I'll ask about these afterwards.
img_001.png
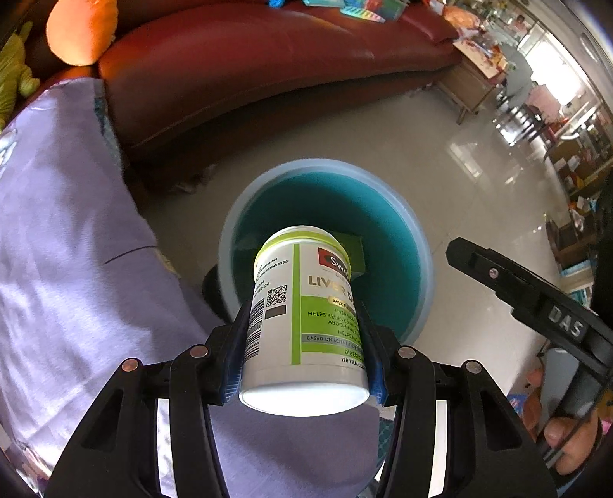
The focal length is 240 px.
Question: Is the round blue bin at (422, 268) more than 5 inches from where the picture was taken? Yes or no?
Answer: Yes.

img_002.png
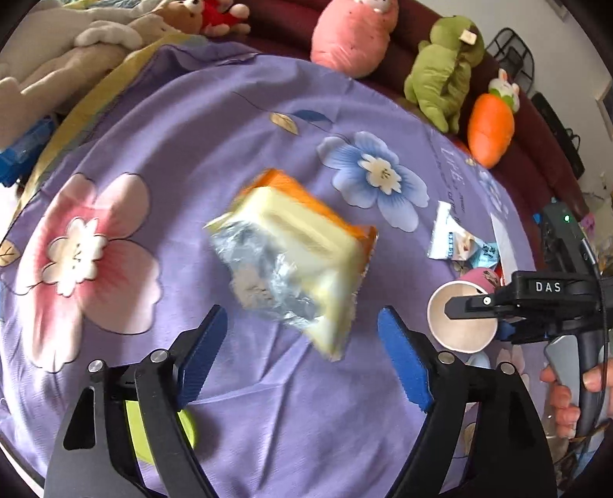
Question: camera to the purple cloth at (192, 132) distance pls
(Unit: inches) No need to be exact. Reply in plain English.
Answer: 8 inches or so.

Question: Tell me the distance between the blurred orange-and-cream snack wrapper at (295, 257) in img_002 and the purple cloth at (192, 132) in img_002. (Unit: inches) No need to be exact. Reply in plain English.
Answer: My estimate is 7 inches.

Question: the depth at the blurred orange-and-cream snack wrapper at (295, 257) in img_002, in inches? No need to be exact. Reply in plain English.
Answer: I'd say 5 inches.

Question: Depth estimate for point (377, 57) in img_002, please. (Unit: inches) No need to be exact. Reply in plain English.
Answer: Somewhere near 23 inches.

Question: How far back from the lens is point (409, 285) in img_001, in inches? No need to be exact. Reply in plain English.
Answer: The depth is 11 inches.

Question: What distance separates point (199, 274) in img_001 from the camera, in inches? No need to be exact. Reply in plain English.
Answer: About 23 inches from the camera.

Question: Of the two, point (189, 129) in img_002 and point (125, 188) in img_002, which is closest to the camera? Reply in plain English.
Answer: Point (125, 188) in img_002, by the look of it.

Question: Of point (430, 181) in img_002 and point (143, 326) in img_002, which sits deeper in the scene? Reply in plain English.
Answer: Point (430, 181) in img_002 is deeper.

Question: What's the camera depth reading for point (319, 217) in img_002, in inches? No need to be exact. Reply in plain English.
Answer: It's 6 inches away.

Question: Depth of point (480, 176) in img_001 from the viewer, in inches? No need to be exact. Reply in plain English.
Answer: 43 inches, roughly.

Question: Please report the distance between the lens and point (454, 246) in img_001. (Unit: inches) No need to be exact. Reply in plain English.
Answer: Somewhere near 5 inches.

